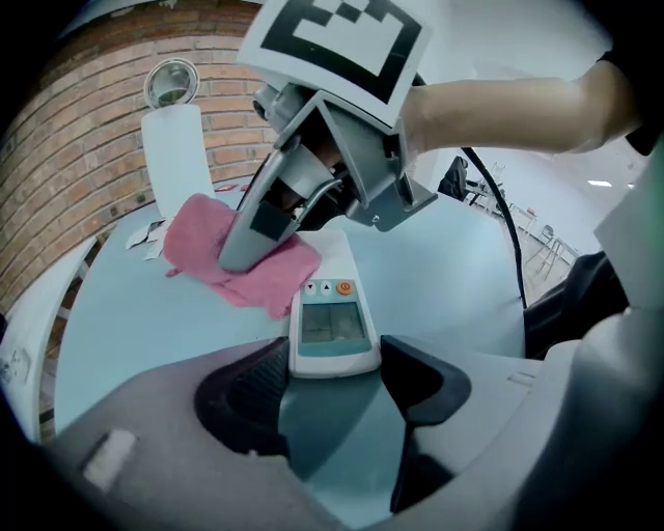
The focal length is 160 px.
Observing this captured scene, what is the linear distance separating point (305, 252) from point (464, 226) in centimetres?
36.0

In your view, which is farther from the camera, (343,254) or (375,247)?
(375,247)

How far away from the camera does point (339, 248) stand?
0.569 feet

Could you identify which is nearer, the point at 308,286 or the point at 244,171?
the point at 308,286

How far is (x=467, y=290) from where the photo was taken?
149 mm

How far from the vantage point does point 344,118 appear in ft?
0.207

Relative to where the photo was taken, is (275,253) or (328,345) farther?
(275,253)

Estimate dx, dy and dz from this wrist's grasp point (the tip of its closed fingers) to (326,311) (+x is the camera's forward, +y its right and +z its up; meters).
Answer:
(0.001, -0.015, 0.015)

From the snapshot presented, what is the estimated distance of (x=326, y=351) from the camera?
3.46 inches

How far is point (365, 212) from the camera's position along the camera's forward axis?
126mm

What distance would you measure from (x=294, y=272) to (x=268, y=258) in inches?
1.06

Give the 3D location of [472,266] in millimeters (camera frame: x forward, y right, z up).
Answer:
(186, 200, -10)

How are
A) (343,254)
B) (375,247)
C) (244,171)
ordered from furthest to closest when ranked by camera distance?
(244,171)
(375,247)
(343,254)

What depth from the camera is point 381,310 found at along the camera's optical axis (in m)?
0.129

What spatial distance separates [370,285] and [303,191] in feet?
0.343

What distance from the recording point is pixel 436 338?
10.8 cm

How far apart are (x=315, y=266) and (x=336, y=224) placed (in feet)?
0.395

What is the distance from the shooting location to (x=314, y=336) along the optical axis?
0.095 m

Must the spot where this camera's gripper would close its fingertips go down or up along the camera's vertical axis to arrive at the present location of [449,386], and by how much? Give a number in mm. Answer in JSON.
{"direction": "up", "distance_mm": 18}

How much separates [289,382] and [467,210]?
614 millimetres

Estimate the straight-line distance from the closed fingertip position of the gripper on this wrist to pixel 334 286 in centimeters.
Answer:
3.7

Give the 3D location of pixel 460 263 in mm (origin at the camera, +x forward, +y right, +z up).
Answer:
(187, 176, -7)

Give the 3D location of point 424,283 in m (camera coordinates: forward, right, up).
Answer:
(0.156, 0.097, -0.027)

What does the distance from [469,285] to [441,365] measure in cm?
17.1

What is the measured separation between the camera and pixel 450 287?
15.2cm

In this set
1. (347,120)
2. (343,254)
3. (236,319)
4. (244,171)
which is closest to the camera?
(347,120)

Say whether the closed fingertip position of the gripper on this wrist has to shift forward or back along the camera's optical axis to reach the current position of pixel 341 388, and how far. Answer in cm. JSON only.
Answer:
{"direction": "back", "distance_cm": 2.7}
